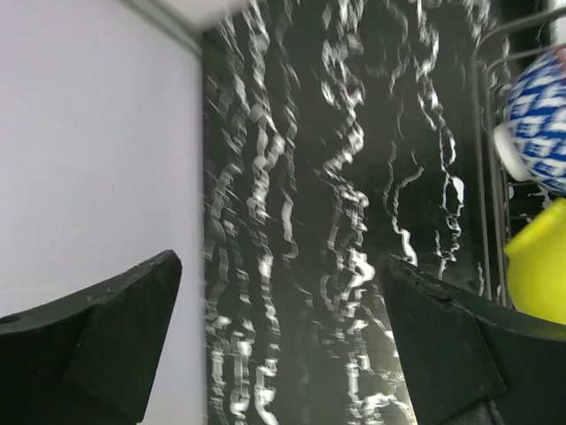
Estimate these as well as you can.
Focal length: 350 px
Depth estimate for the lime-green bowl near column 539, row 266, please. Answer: 22.0 centimetres
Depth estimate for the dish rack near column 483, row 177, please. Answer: 33.6 centimetres
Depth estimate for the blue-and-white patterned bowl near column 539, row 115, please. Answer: 21.8 centimetres
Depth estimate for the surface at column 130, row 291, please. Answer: 10.2 centimetres
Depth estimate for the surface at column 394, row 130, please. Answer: 38.6 centimetres
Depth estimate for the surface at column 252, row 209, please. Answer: 46.9 centimetres
